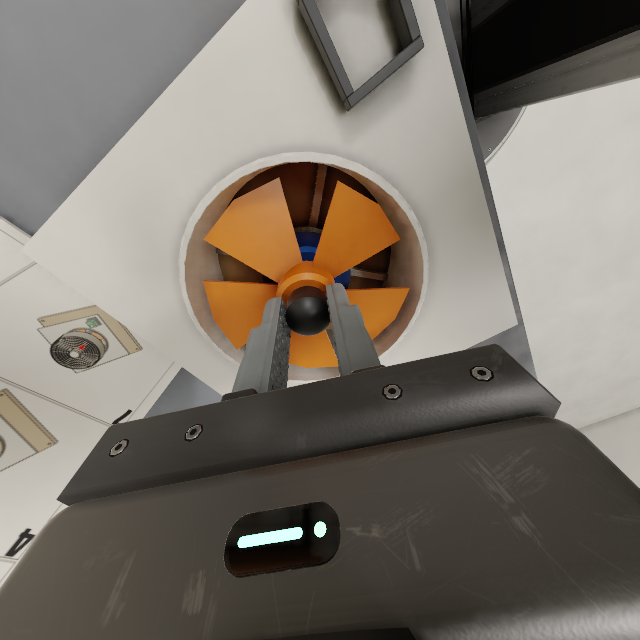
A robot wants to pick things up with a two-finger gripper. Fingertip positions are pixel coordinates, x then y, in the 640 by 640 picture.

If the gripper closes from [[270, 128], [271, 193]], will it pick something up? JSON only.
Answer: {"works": true}

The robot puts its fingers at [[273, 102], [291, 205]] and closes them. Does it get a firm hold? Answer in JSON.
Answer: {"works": true}

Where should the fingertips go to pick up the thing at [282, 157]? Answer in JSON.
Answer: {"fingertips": [[277, 113], [321, 201]]}

